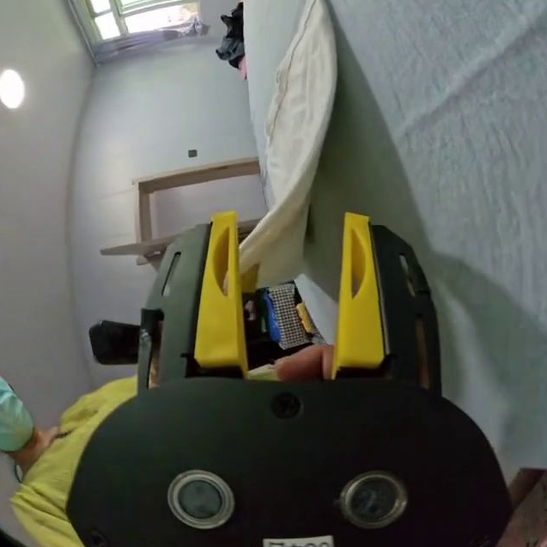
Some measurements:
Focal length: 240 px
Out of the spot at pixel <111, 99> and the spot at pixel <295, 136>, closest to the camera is the spot at pixel <295, 136>.
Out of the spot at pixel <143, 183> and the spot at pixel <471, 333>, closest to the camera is the spot at pixel <471, 333>.
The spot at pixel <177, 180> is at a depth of three hundred twenty-nine centimetres.
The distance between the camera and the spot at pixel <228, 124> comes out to three hundred thirty-two centimetres.
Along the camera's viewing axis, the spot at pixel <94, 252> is three hundred twenty-eight centimetres out.
